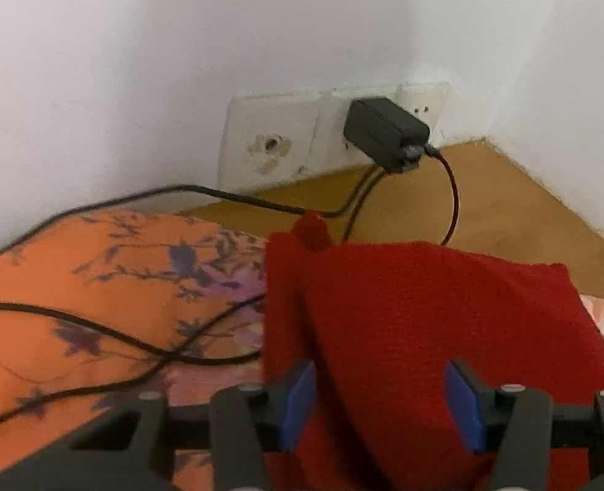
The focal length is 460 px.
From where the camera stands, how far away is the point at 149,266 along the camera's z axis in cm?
30.1

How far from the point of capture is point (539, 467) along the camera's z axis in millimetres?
61

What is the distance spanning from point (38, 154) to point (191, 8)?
0.441 feet

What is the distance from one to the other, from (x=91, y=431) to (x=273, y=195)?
34.3 centimetres

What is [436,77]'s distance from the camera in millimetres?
461

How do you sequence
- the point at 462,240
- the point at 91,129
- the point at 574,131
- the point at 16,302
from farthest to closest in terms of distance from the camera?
the point at 574,131 > the point at 462,240 > the point at 91,129 > the point at 16,302

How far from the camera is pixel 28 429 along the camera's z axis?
0.208 metres

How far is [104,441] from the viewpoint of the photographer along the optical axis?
0.081m

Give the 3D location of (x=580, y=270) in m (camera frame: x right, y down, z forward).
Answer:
(0.316, 0.027, 0.450)

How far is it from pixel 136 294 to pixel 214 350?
0.064 metres

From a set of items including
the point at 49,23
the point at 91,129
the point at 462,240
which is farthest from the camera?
the point at 462,240

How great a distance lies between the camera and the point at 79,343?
0.829 ft

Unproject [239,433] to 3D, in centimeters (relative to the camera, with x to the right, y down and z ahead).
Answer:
(-1.3, 3.6, 8.3)

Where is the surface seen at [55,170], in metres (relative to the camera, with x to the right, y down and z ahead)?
(-0.169, -0.050, 0.274)

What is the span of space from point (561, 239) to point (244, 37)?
0.426 m

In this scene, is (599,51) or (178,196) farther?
(599,51)

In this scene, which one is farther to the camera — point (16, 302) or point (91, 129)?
point (91, 129)

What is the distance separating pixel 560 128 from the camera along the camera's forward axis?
1.717ft

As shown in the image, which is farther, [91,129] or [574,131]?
[574,131]

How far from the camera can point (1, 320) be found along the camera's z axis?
23.9cm

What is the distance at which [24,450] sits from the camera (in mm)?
199

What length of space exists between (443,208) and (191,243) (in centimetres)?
27.5

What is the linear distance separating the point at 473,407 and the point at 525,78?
1.904ft
